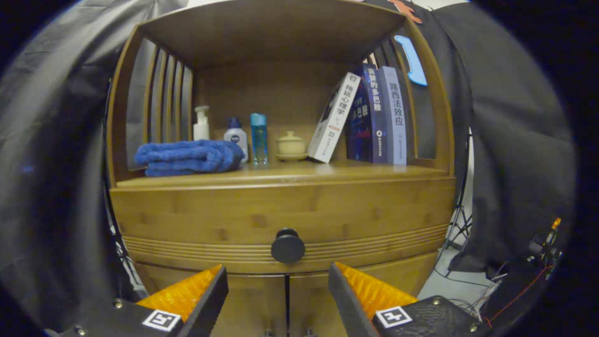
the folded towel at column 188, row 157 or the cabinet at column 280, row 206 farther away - the folded towel
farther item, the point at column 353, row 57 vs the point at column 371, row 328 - the point at column 353, row 57
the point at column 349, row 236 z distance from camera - 26 cm
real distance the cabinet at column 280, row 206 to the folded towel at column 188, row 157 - 17 cm
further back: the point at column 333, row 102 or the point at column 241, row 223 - the point at column 333, row 102
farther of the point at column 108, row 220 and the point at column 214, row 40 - the point at column 108, row 220
